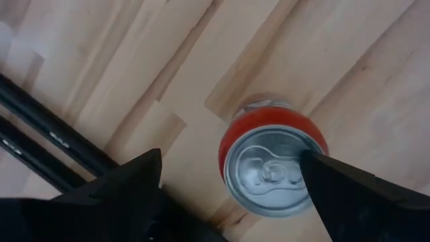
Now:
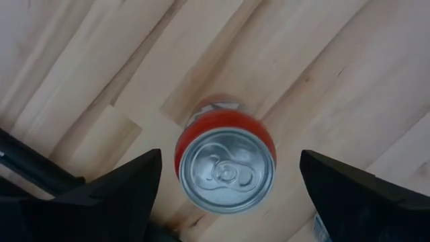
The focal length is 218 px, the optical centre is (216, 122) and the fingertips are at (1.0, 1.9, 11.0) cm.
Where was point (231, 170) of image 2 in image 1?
[278, 170]
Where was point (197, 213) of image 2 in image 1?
[239, 211]
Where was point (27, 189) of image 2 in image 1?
[85, 178]
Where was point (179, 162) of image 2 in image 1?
[223, 159]
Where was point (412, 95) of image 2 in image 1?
out of view
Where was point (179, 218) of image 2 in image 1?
[221, 215]
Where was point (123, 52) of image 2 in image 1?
[168, 49]
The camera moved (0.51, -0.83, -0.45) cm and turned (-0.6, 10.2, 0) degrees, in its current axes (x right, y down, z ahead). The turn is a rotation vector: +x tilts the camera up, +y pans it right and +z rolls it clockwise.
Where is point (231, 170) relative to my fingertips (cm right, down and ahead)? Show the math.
Same point in image 1: (278, 170)
Lens distortion: small
Without the rotation = (278, 170) rotated by (0.6, -10.2, 0) degrees = (238, 166)
Disparity in x = 238 - 231 = 7 px, too small to triangulate
Depth: about 12.0 cm
Right of the camera = (x - centre x) * depth / focal length = (231 - 216) * 12.0 / 218 = 0.8 cm
Down from the camera = (y - centre y) * depth / focal length = (170 - 122) * 12.0 / 218 = 2.6 cm
Offset = (right, down, depth) - fingertips = (0.8, 2.6, 12.0) - (1.0, 1.9, 11.0) = (-0.2, 0.7, 1.0) cm
Between the fingers? maybe
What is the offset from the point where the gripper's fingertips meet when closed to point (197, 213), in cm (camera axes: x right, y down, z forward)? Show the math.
Same point in image 1: (239, 211)
Lens distortion: small
Without the rotation = (239, 211) rotated by (0.6, -10.2, 0) degrees = (200, 208)
Disparity in y = 208 - 213 = -5 px, too small to triangulate
Depth: about 26.8 cm
Right of the camera = (x - centre x) * depth / focal length = (197 - 216) * 26.8 / 218 = -2.3 cm
Down from the camera = (y - centre y) * depth / focal length = (213 - 122) * 26.8 / 218 = 11.2 cm
Offset = (right, down, depth) - fingertips = (-2.3, 11.2, 26.8) - (1.0, 1.9, 11.0) = (-3.3, 9.3, 15.8) cm
Between the fingers? no
